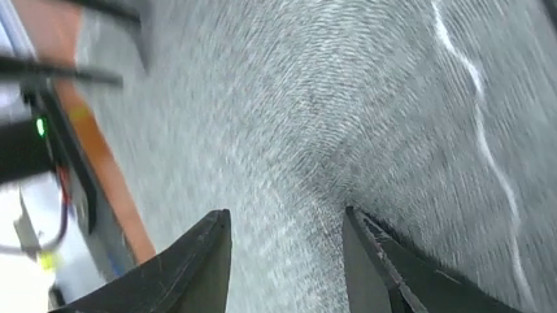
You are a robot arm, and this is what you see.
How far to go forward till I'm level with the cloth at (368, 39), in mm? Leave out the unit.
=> 21
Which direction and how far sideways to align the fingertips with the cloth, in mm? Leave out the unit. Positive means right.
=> 20
